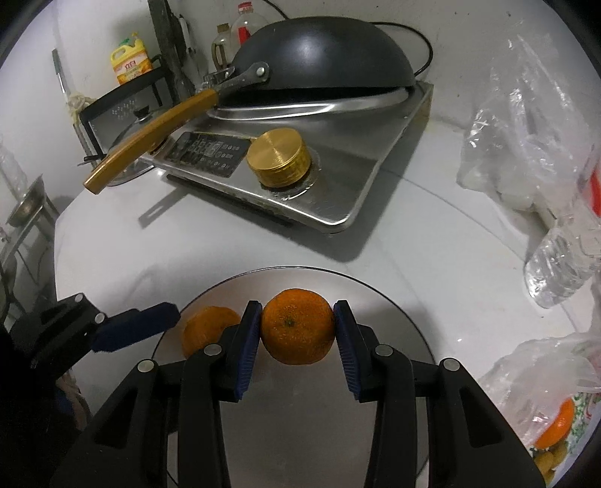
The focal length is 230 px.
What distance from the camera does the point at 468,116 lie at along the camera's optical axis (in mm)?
321

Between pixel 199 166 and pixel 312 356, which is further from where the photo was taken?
pixel 199 166

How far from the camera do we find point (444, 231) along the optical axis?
0.193m

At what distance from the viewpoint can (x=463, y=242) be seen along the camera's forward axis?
18.2 cm

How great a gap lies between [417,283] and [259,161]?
0.487ft

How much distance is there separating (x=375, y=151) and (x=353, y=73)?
0.466 ft

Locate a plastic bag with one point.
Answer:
(556,423)

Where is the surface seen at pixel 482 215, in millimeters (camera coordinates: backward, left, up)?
(-199, -210, 34)

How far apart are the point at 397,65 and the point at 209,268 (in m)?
0.339

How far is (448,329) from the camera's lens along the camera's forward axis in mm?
138

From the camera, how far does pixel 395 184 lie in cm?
24.1

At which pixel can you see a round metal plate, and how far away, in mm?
[394, 323], 122 mm

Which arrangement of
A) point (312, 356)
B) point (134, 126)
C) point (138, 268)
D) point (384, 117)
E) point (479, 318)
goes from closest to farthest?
point (312, 356), point (479, 318), point (384, 117), point (138, 268), point (134, 126)

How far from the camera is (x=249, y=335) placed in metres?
0.091

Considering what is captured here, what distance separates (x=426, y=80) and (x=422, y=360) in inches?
19.65

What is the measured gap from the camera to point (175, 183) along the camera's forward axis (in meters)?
0.307

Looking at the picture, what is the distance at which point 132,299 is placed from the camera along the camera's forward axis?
18.6 centimetres

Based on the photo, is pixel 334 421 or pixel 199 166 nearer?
pixel 334 421

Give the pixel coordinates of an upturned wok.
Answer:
(322, 56)

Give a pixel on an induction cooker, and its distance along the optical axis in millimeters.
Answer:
[338,180], 141 millimeters

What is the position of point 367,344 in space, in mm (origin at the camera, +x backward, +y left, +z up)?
(-84, -28, -40)
